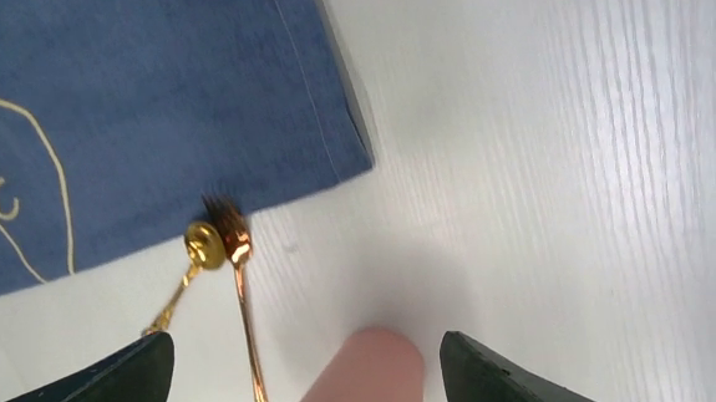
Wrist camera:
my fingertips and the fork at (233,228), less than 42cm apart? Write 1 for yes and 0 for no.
1

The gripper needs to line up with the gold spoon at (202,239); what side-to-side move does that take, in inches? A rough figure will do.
Left by 3in.

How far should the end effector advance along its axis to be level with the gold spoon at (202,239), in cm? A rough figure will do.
15cm.

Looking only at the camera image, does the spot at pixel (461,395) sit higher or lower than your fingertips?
Lower.

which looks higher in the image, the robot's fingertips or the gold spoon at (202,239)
The gold spoon at (202,239).

